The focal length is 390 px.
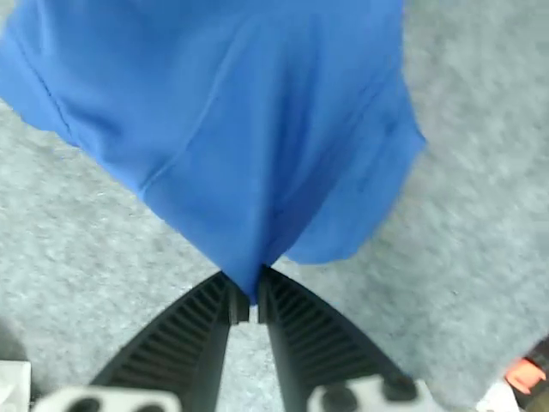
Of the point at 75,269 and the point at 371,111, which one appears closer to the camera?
the point at 371,111

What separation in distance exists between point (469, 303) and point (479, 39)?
143mm

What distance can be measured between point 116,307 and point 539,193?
0.841ft

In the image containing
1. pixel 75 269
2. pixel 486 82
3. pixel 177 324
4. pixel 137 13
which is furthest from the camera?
pixel 75 269

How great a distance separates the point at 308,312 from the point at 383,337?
0.151 metres

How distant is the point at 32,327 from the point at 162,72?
0.193 metres

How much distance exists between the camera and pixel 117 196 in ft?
0.736

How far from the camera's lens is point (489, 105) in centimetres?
19.9

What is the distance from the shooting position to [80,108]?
0.179 metres

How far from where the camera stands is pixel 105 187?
223 mm

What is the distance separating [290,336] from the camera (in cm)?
9.9

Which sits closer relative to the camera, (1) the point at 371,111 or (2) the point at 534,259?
(1) the point at 371,111

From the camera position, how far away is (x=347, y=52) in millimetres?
175

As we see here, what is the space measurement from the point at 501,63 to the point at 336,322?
16.8 cm

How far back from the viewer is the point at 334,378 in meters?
0.083

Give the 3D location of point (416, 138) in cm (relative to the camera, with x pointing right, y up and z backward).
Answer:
(7.3, 3.5, -19.9)

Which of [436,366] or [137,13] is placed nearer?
[137,13]

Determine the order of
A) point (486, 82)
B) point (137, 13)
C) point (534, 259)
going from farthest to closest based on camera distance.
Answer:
point (534, 259)
point (486, 82)
point (137, 13)

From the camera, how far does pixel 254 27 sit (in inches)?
6.71

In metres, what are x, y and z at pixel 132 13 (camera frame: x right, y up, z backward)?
(-0.064, 0.087, -0.175)

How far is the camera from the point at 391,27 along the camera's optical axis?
176 millimetres

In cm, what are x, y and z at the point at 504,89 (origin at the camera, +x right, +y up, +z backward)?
(11.7, 5.9, -19.6)

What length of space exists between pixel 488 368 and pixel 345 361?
189 mm
